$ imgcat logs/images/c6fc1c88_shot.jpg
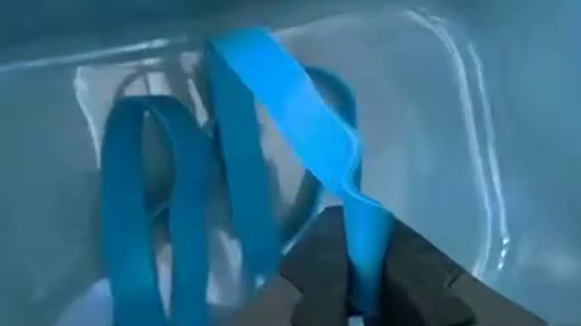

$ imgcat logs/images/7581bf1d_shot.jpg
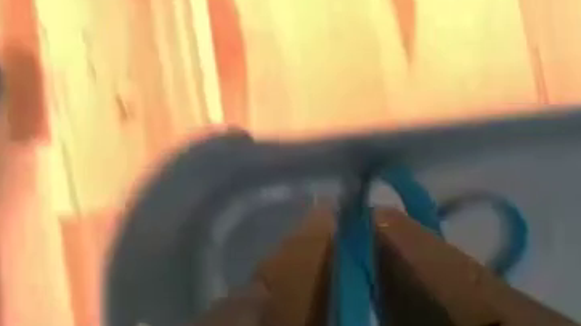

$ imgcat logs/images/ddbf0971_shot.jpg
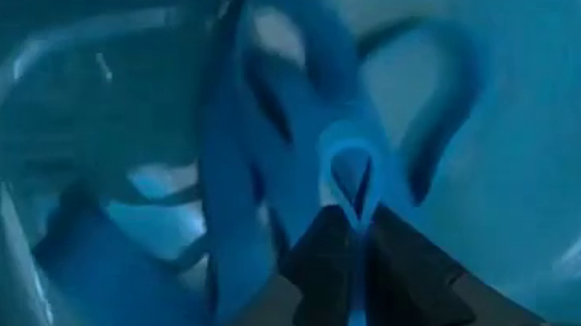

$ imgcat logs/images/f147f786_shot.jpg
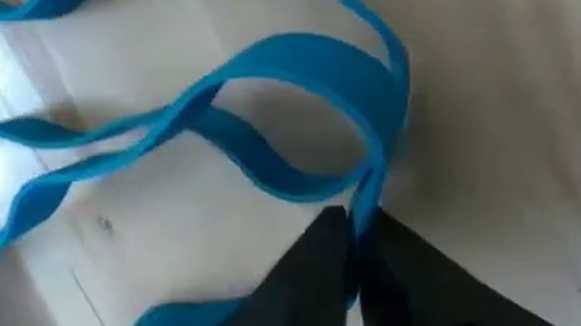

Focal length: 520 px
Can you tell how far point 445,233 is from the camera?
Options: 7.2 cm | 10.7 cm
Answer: 10.7 cm
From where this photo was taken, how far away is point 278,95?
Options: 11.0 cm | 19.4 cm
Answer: 11.0 cm
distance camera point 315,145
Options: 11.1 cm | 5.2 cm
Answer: 11.1 cm
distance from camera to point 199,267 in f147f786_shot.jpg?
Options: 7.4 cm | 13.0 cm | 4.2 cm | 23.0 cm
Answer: 13.0 cm
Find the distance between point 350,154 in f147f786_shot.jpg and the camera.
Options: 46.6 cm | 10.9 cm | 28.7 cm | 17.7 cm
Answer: 10.9 cm
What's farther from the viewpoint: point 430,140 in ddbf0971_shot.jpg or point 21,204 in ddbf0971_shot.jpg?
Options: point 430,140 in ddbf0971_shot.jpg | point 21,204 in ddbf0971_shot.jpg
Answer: point 430,140 in ddbf0971_shot.jpg
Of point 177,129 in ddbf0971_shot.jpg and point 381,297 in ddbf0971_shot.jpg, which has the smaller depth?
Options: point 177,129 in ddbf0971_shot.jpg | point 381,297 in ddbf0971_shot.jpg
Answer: point 381,297 in ddbf0971_shot.jpg
